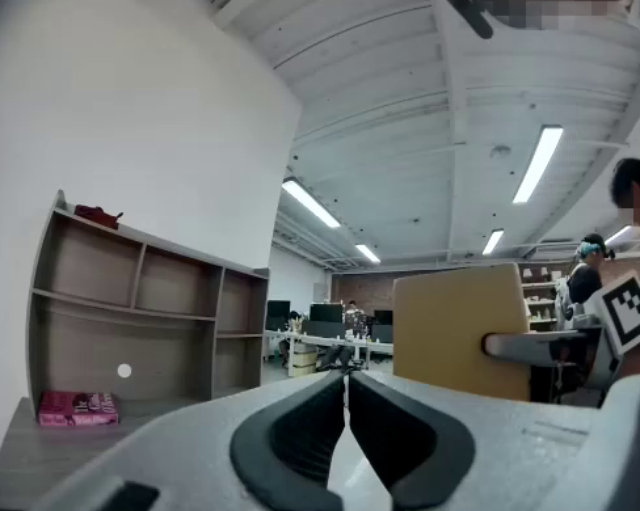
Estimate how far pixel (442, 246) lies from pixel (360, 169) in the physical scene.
about 3.23 m
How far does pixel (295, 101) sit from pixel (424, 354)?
about 2.00 m
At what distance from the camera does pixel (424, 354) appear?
about 0.20 m
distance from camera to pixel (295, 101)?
about 1.52 m
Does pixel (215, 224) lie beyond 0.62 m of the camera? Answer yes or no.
yes
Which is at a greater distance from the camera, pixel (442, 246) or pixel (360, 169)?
pixel (442, 246)
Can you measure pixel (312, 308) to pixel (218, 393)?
about 2.61 m
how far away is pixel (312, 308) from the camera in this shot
about 3.30 m
